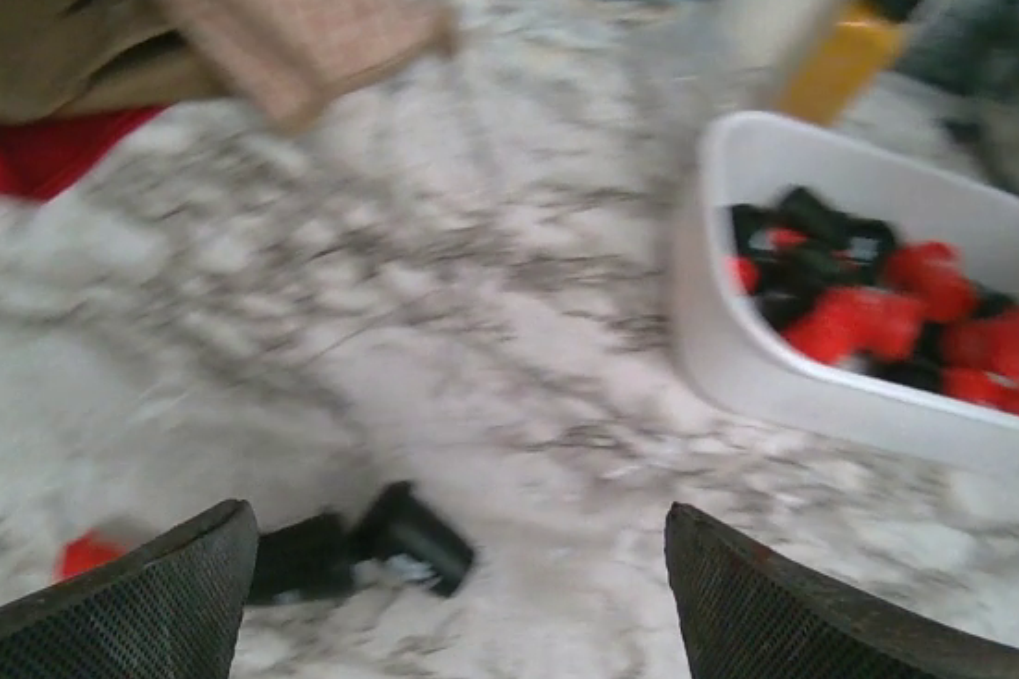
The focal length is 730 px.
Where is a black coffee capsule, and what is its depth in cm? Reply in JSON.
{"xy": [398, 533], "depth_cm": 25.7}
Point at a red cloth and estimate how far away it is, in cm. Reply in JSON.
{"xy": [36, 160], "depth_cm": 30.9}
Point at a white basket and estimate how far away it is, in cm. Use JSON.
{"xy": [755, 154], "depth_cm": 39.0}
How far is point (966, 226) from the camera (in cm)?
42.2
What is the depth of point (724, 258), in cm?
31.7
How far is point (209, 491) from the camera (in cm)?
27.5
